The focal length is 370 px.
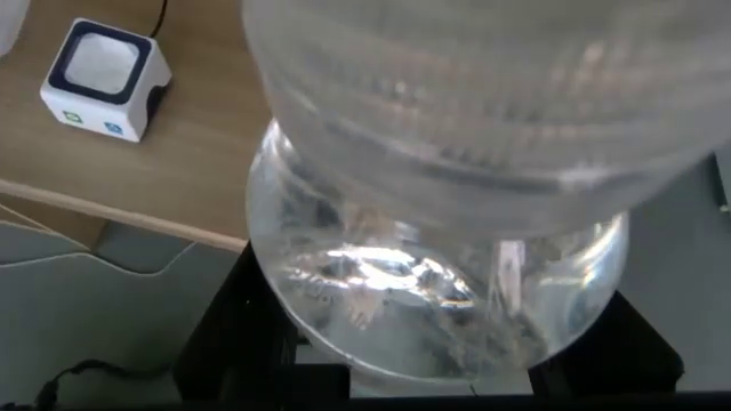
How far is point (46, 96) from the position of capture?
406 millimetres

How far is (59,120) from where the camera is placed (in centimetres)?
43.2

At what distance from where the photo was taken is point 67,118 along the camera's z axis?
42.6cm

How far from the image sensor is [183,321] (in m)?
0.944
